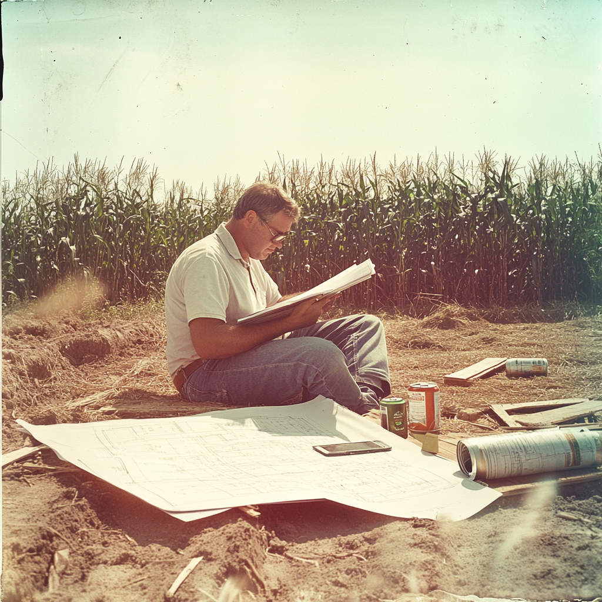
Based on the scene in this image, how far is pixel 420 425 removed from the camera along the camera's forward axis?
7.00 ft

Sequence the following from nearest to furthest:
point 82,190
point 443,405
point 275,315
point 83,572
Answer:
point 83,572, point 275,315, point 443,405, point 82,190

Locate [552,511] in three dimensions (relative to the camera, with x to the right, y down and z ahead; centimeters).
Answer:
(67, 56, 149)

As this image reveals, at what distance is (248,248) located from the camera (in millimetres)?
2766

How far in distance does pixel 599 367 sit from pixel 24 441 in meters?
3.65

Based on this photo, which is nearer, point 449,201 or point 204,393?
point 204,393

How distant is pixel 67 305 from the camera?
6023 millimetres

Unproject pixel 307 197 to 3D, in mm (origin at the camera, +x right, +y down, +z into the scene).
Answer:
(87, -1340, 7242)

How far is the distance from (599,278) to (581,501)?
5792 mm

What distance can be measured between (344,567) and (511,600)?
35 centimetres

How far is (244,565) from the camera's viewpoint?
49.1 inches

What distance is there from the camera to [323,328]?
297 centimetres

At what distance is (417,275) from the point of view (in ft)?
22.7

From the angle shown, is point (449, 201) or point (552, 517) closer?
point (552, 517)

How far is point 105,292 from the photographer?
20.7ft

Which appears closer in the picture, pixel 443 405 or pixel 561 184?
pixel 443 405

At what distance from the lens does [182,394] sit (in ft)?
9.24

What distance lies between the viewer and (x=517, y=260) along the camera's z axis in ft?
22.5

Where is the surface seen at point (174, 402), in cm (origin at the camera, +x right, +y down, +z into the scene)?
(-63, 51, 280)

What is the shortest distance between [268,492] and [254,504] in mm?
76

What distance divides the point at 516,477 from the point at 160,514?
103 cm

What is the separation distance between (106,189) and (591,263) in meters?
5.82

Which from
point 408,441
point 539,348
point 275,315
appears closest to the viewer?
point 408,441
